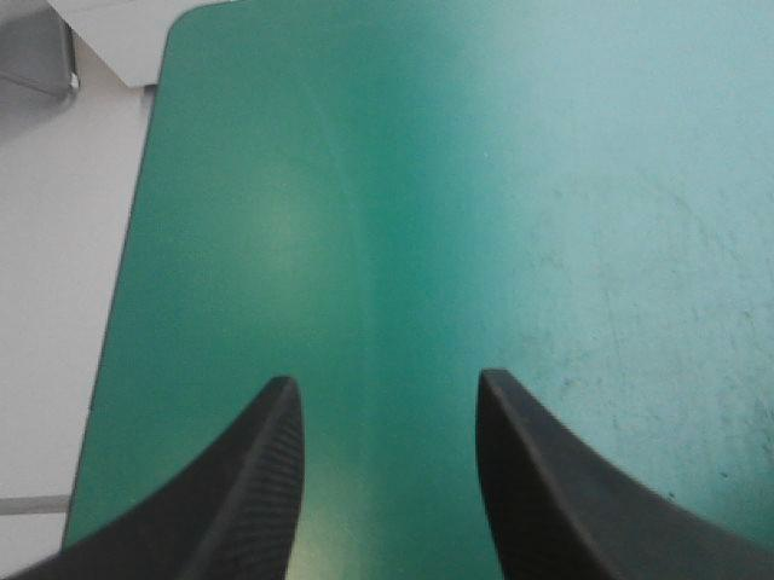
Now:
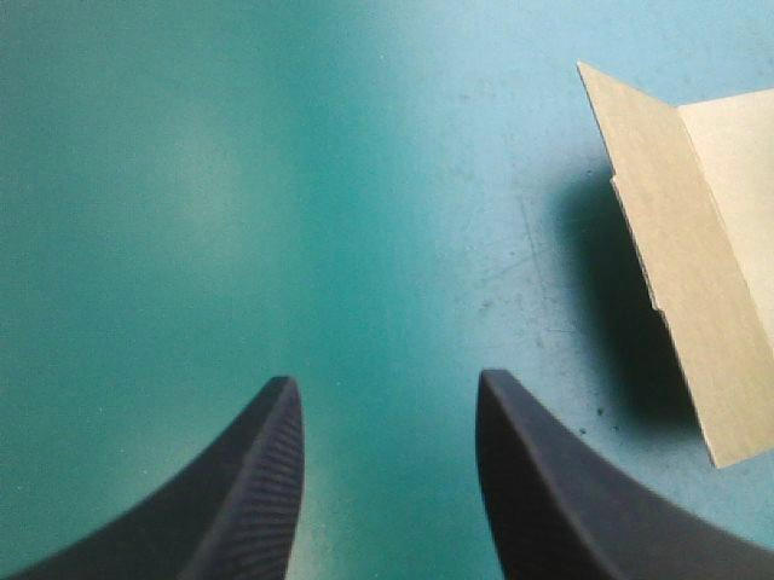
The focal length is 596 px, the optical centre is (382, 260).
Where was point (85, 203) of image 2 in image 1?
[218, 256]
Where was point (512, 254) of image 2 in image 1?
[594, 339]
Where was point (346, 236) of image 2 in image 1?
[441, 306]
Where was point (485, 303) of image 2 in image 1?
[567, 382]
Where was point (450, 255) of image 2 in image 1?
[536, 334]
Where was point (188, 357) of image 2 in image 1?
hidden
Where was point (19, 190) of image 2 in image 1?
[165, 240]
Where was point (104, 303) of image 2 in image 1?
[226, 344]
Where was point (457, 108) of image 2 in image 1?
[551, 202]
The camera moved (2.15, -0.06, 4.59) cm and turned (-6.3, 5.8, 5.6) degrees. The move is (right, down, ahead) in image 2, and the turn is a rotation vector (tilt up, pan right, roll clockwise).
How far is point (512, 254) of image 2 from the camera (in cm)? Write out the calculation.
Same point in image 1: (594, 339)
Lens distortion: small
Corrected for the turn = (594, 339) rotated by (6.3, -5.8, -5.6) degrees = (530, 254)
Shift in x = 530 - 512 = 18 px
Pixels from centre = 530 - 382 = 148 px
Depth = (focal length * move right - pixels from centre * move ahead) / shift = (596 * 2.15 - 148 * 4.59) / 18 = (1281.4 - 679.32) / 18 = 602.08 / 18 = 33.4 cm
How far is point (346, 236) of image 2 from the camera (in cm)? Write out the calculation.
Same point in image 1: (441, 306)
Lens distortion: small
Corrected for the turn = (441, 306) rotated by (6.3, -5.8, -5.6) degrees = (381, 237)
Shift in x = 381 - 346 = 35 px
Pixels from centre = 381 - 382 = -1 px
Depth = (focal length * move right - pixels from centre * move ahead) / shift = (596 * 2.15 - (-1) * 4.59) / 35 = (1281.4 - (-4.59)) / 35 = 1285.99 / 35 = 36.7 cm
